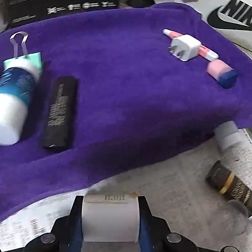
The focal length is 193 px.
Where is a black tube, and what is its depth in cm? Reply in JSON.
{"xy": [60, 114], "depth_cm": 14.8}
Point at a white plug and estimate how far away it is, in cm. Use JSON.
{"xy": [185, 47], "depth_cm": 19.4}
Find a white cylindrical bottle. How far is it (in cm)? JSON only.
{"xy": [110, 222], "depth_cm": 9.7}
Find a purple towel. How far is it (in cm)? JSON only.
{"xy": [113, 86], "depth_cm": 18.0}
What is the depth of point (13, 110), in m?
0.129
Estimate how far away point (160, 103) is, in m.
0.172
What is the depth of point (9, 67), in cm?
14.5
